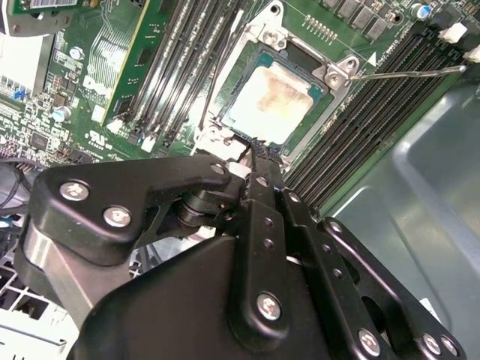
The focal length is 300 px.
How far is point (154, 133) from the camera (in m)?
0.201
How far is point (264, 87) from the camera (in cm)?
18.3
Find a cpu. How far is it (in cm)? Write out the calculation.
Position in the image: (268, 100)
Edge pixels: (251, 136), (291, 75)
Span in the image = √((291 − 251)² + (136 − 75)²) = 73 px
Actual span ≈ 4.6 cm
Distance from the camera = focal length × actual span ÷ span in the image = 300 × 4.6 ÷ 73 = 18.9 cm
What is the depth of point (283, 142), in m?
0.206
